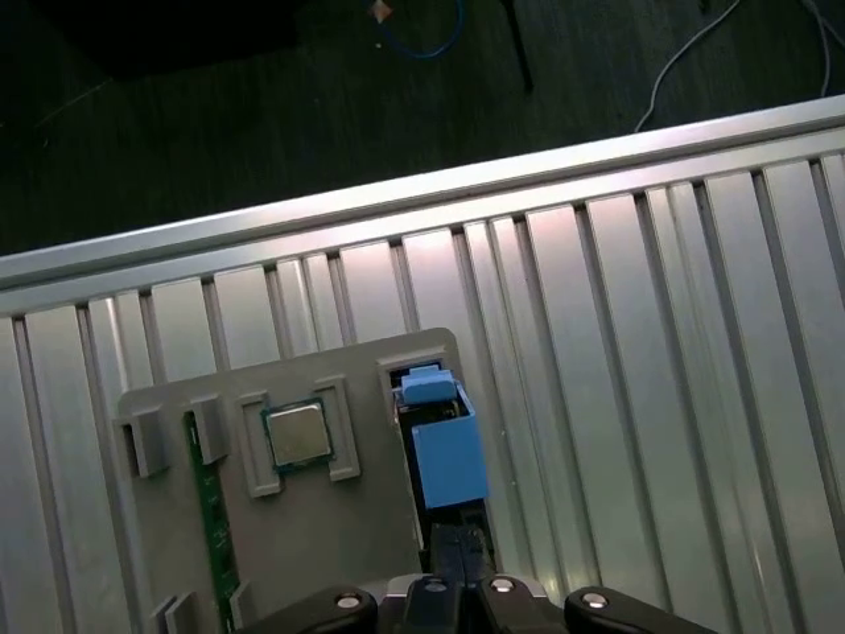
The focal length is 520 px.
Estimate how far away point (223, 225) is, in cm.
32.1
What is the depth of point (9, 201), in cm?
112.6
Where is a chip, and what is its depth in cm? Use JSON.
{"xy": [297, 437], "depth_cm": 29.8}
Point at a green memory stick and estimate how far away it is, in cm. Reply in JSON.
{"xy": [209, 507], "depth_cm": 28.9}
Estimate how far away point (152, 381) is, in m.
0.32
